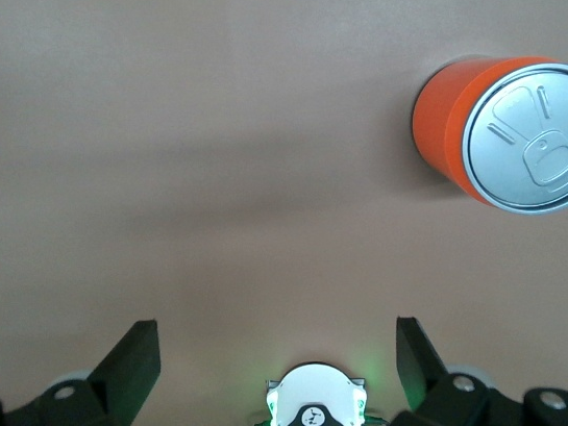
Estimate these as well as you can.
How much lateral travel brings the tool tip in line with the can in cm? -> Right: 24.0cm
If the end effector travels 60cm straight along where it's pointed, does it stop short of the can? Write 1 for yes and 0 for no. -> 0
